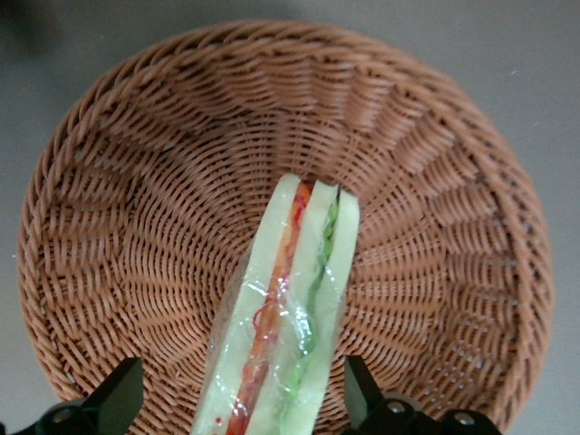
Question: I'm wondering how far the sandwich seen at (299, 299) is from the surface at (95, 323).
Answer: around 14.3 centimetres

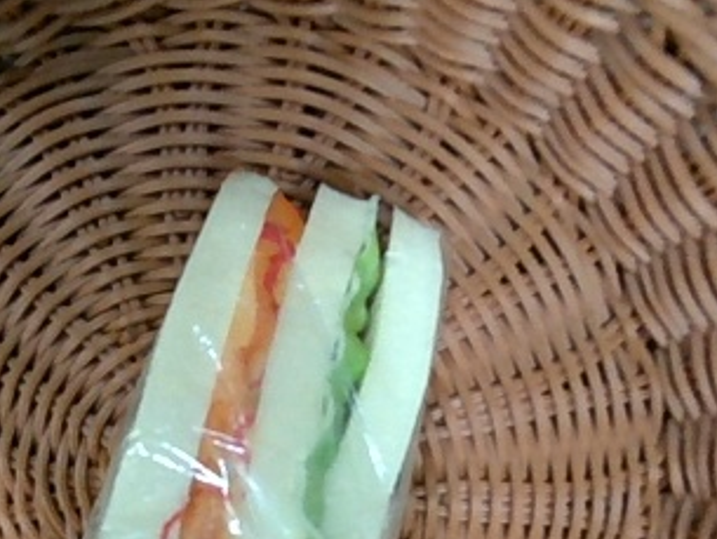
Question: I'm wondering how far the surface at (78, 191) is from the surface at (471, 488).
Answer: around 11.8 centimetres

